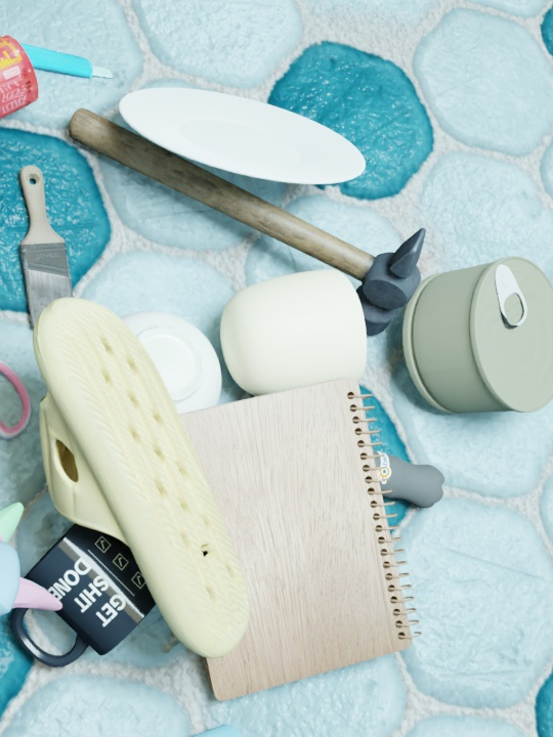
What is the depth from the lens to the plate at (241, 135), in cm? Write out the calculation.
Edge pixels: (118, 105), (365, 167)
Real size across the view ≈ 21.2 cm
Apparent size = √((365 − 118)² + (167 − 105)²) = 255 px
Focal length ≈ 940 px
Depth = focal length × real size / apparent size = 940 × 21.2 / 255 = 78.1 cm
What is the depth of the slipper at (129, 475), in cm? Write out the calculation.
Edge pixels: (56, 298), (206, 657)
Real size across the view ≈ 26.6 cm
Apparent size = √((206 − 56)² + (657 − 298)²) = 389 px
Depth = focal length × real size / apparent size = 940 × 26.6 / 389 = 64.3 cm
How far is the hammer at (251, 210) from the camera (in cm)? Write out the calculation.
Edge pixels: (69, 132), (419, 258)
Real size across the view ≈ 31.1 cm
Apparent size = √((419 − 69)² + (258 − 132)²) = 372 px
Depth = focal length × real size / apparent size = 940 × 31.1 / 372 = 78.6 cm
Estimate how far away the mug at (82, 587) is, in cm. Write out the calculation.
Edge pixels: (129, 547), (25, 650)
Real size across the view ≈ 10.4 cm
Apparent size = √((129 − 25)² + (650 − 547)²) = 146 px
Depth = focal length × real size / apparent size = 940 × 10.4 / 146 = 67.0 cm
